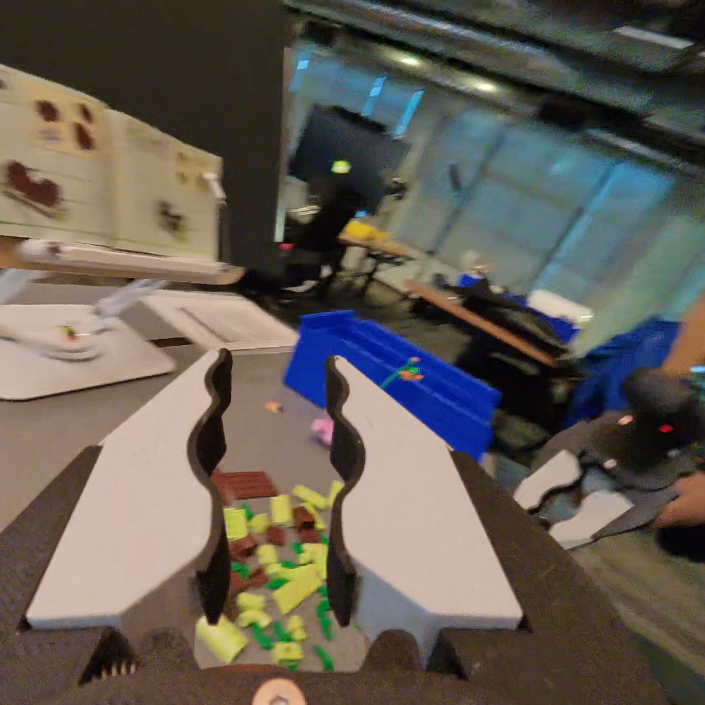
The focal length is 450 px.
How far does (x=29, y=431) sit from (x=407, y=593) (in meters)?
0.368

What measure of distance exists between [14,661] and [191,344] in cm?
59.6

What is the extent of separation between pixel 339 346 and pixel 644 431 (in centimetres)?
33.1

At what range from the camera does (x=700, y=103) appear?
15.269 ft

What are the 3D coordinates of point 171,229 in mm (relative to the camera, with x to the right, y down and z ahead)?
(-173, -115, 416)

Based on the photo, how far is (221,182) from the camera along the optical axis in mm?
479

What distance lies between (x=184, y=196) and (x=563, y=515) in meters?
0.459

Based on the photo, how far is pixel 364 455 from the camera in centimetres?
9.3

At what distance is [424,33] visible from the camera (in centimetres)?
549.1

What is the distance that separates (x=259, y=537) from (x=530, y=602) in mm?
317

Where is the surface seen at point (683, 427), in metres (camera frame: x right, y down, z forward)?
(0.229, 0.056, 0.352)

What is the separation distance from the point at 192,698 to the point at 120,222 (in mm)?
389

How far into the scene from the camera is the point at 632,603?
2048mm

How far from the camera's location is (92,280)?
1.377 metres

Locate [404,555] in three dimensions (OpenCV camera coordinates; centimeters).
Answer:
(0.8, 3.3, 7.1)

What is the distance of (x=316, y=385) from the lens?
0.624 m

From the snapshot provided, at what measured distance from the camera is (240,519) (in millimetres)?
337

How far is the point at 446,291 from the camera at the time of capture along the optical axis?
238.4 centimetres
